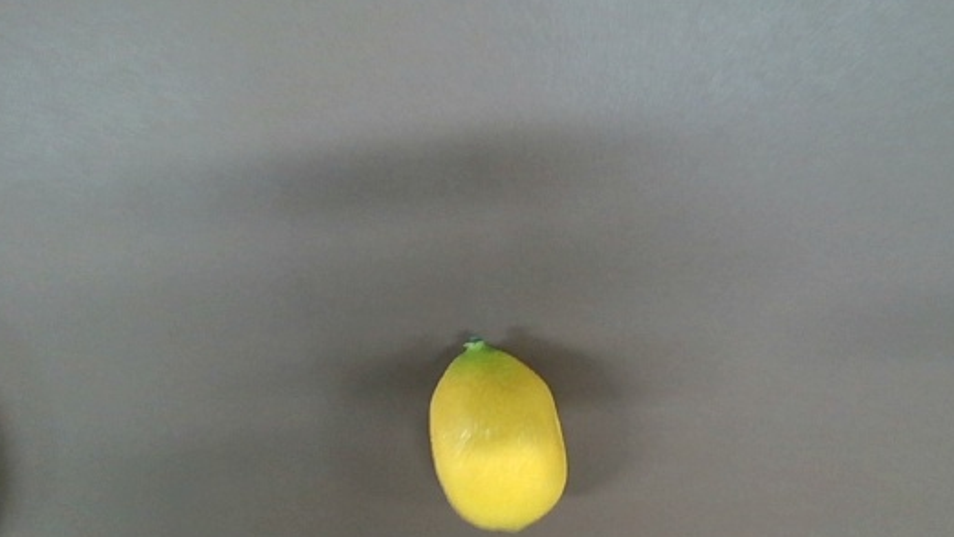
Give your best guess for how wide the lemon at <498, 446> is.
About 6.1 cm, judging by the image.

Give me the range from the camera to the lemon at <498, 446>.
It's about 31.8 cm away.

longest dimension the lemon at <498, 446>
I'd put the lemon at <498, 446> at 9.2 cm.

